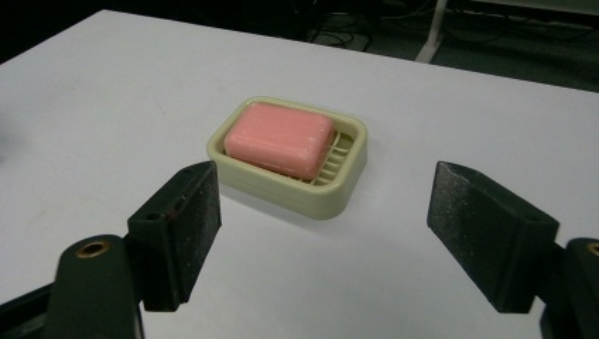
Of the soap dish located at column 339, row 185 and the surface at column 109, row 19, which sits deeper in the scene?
The surface at column 109, row 19
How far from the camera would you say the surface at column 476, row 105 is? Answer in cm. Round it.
Roughly 30 centimetres
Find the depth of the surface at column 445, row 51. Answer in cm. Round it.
Roughly 148 centimetres
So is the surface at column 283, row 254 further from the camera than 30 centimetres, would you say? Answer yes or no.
No
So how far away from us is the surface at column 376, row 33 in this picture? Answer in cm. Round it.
Roughly 162 centimetres
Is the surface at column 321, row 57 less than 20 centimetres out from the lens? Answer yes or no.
No
